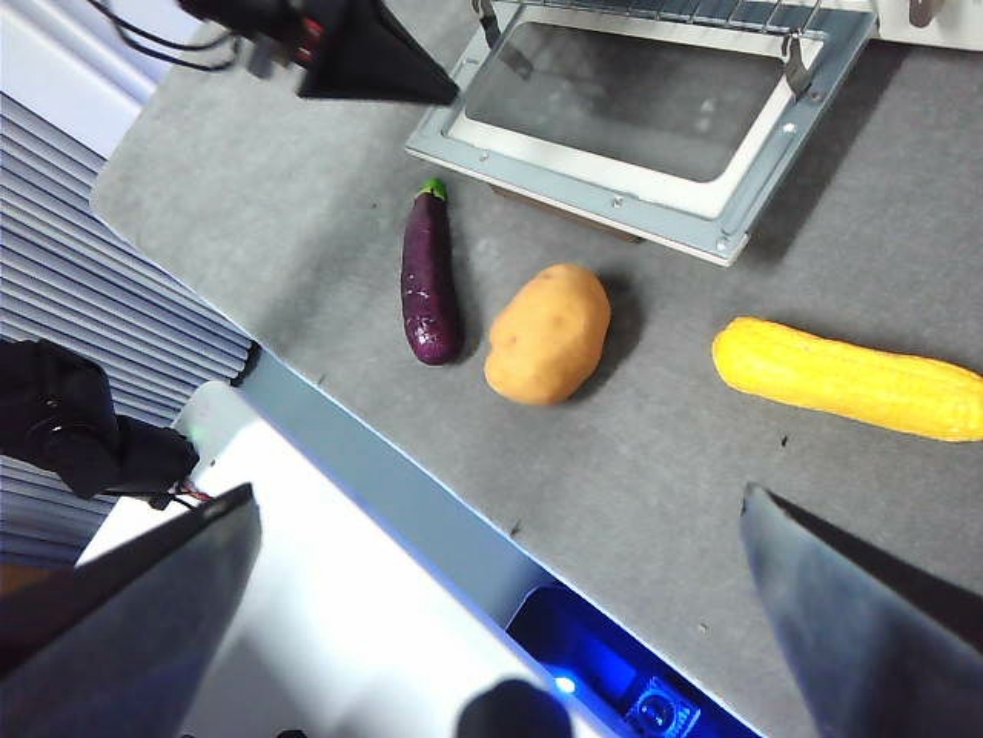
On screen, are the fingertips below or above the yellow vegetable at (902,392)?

below

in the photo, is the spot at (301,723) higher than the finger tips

no

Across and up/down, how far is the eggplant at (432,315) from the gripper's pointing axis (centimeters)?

left 4.8 cm, then down 6.5 cm

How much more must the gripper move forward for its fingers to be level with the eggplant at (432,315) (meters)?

0.335 m

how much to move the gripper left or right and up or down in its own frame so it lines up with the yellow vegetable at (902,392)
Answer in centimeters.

right 17.9 cm, then down 5.1 cm

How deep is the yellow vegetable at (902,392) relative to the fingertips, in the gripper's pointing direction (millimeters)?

171 mm

